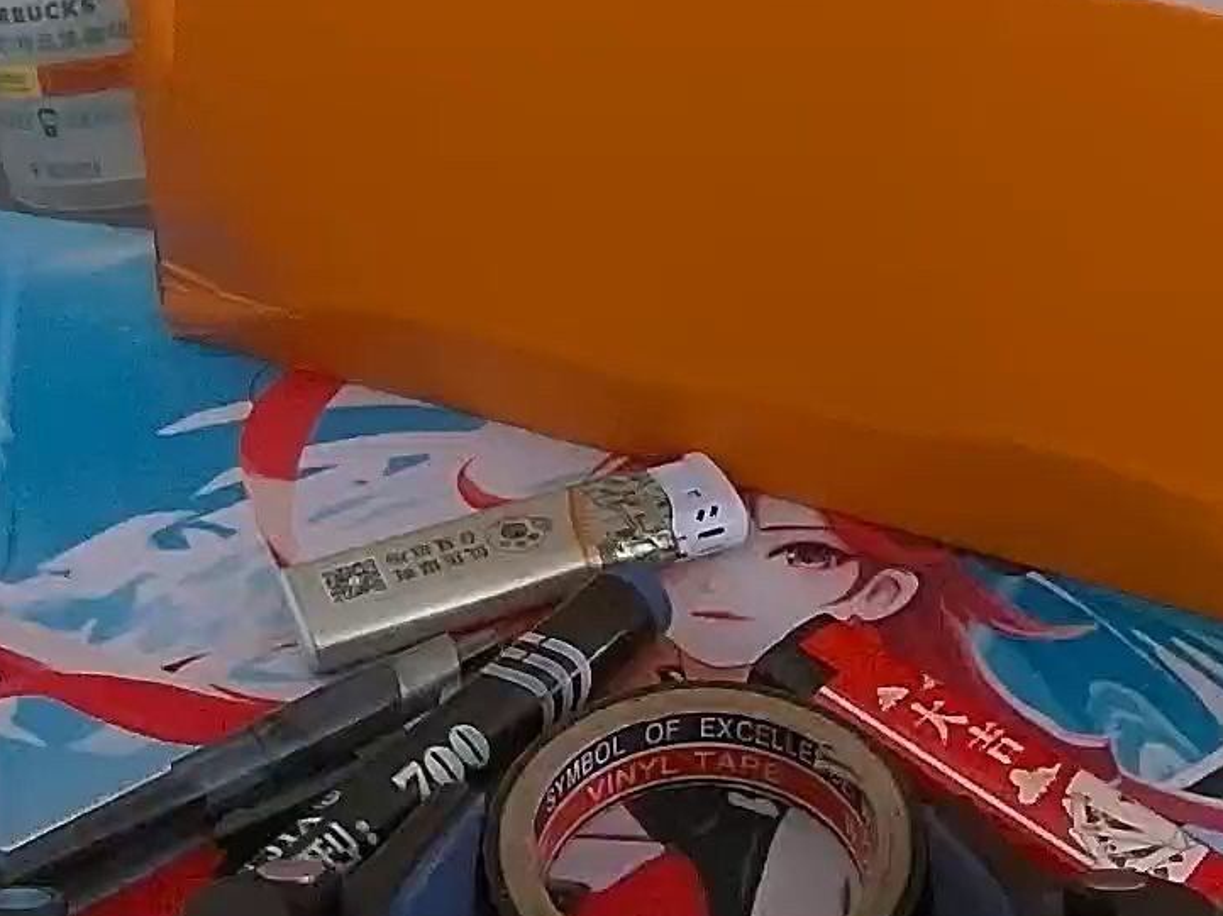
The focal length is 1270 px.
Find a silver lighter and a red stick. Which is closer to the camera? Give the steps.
Silver lighter: at (507, 559), depth ≈ 20.8 cm
Red stick: at (1015, 771), depth ≈ 17.4 cm
Depths: 17.4 < 20.8
Closer: red stick
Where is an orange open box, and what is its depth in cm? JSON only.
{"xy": [829, 280], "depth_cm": 20.5}
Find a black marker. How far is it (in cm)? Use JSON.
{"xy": [473, 737], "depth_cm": 15.4}
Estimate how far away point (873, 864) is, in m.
0.138
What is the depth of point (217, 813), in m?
0.166
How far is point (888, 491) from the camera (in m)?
0.224
